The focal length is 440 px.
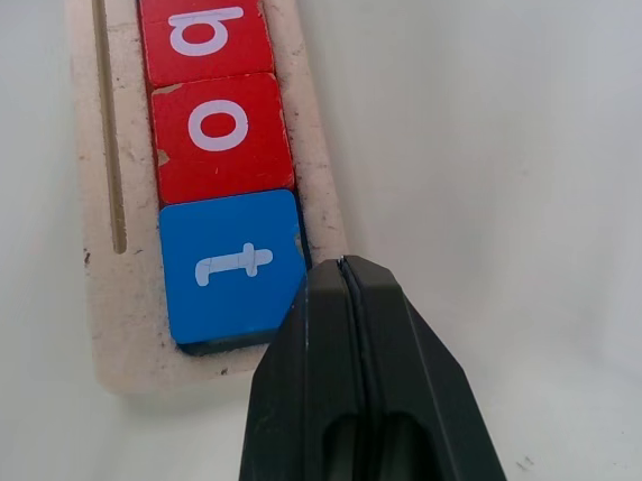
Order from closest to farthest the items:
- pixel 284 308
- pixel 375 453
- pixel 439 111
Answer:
pixel 375 453
pixel 284 308
pixel 439 111

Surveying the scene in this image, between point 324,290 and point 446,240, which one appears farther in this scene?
point 446,240

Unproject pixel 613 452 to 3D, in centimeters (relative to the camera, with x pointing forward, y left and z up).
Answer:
(10.8, -7.2, -5.2)

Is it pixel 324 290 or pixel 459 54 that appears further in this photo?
pixel 459 54

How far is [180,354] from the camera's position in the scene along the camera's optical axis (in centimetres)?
9.4

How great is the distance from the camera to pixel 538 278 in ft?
0.382

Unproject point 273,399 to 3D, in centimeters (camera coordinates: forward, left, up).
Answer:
(6.1, 0.7, -2.2)

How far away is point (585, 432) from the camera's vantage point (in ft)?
0.357

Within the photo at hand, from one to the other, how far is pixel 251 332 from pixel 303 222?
0.029 metres

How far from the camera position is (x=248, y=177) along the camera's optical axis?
100mm

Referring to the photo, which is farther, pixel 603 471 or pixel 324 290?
pixel 603 471

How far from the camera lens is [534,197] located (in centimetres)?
12.2

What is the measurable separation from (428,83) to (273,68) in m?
0.048

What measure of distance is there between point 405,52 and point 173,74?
0.068 metres

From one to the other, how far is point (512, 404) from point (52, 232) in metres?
0.127

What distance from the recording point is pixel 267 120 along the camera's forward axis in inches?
4.08

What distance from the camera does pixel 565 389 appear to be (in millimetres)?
111

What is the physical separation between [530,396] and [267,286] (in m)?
0.072

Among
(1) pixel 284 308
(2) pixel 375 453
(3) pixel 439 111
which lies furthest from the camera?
(3) pixel 439 111

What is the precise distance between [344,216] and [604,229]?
72 millimetres

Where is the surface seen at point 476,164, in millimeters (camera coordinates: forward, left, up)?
(123, -43, 21)

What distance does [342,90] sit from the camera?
0.418 feet

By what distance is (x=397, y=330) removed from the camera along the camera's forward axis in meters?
0.068
